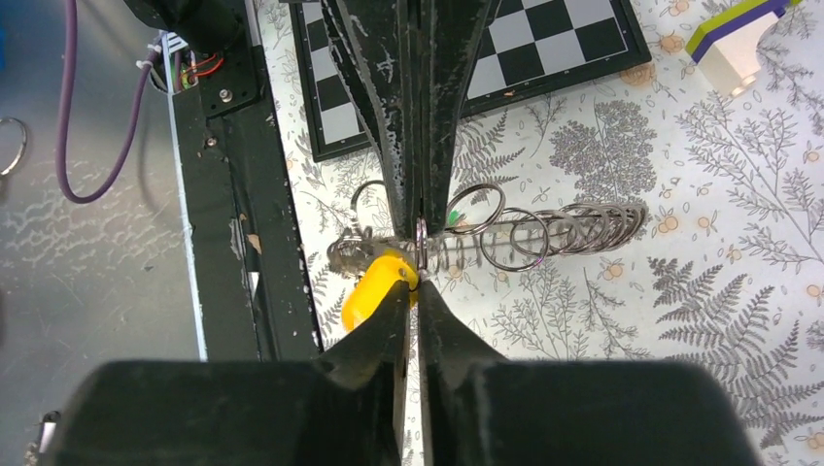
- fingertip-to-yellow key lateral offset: left: 0.3 inches
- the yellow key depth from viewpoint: 5.8 inches
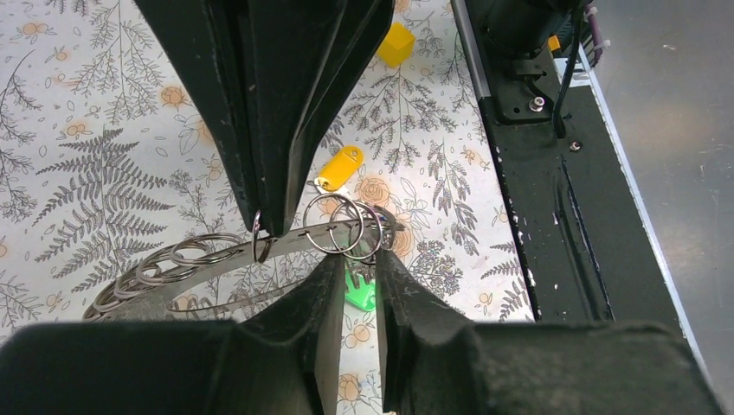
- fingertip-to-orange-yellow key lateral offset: left: 0.7 inches
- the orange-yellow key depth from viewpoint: 12.6 inches
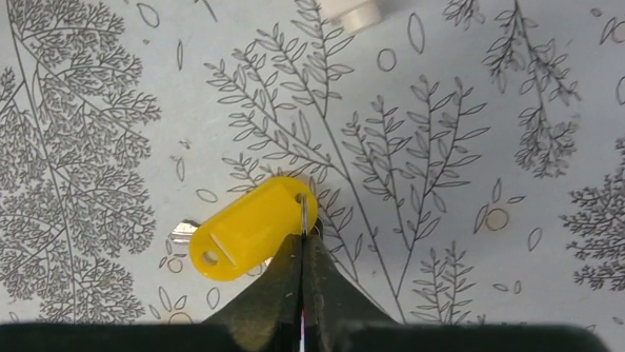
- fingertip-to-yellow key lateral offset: left: 0.8 inches
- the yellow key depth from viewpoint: 5.5 inches
